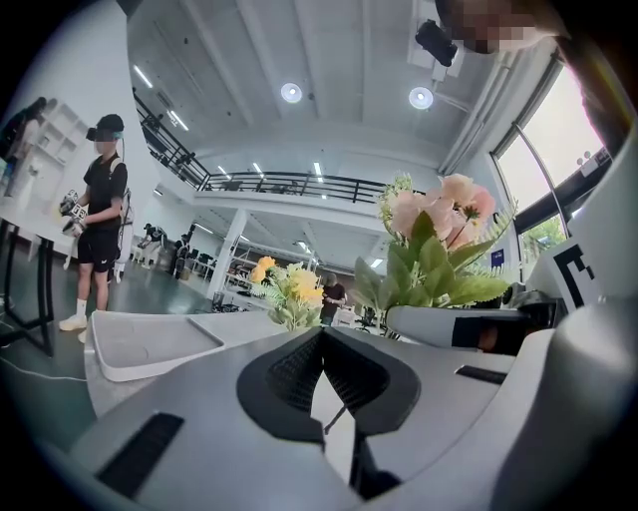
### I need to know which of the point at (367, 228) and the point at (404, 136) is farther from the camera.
point at (404, 136)

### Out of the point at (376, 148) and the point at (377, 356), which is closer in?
point at (377, 356)

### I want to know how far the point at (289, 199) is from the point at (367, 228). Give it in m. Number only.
1.61

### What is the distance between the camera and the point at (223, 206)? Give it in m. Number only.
3.19

